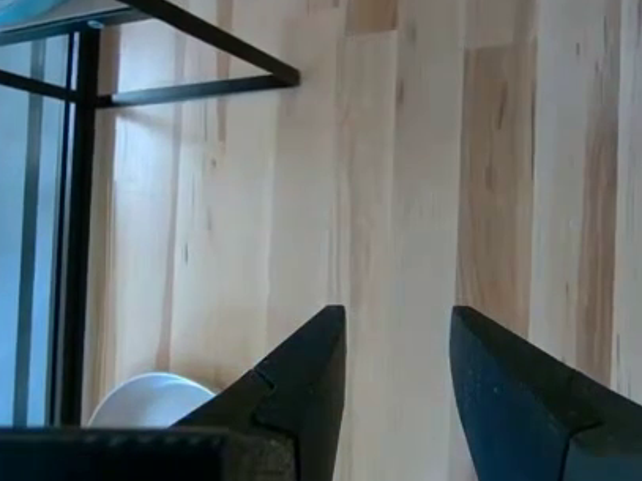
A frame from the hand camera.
- less depth (the spot at x=292, y=267 vs the spot at x=35, y=33): spot at x=35, y=33
- depth of the spot at x=587, y=223 (cm): 27.6
- the spot at x=325, y=112 depth value (cm): 35.5
- lens-to-spot at x=145, y=249 distance (cm): 42.4
- the spot at x=548, y=49 range from camera (cm): 28.9
- lens-to-spot at x=578, y=240 distance (cm): 27.8
